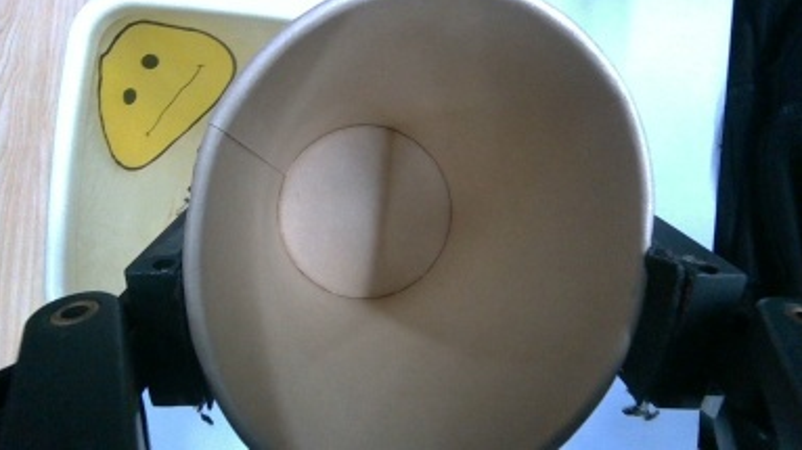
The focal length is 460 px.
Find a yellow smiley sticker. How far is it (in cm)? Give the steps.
Pixel: (168, 63)
Edges: (106, 129), (203, 31)
Size in pixels = sqrt((203 - 106)**2 + (129 - 31)**2) = 138 px
Real size ~ 6.7 cm
Depth = focal length * real size / size in pixels = 460 * 6.7 / 138 = 22.3 cm
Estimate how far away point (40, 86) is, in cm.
35.0
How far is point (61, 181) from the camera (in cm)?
19.1
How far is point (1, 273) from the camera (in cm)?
34.7
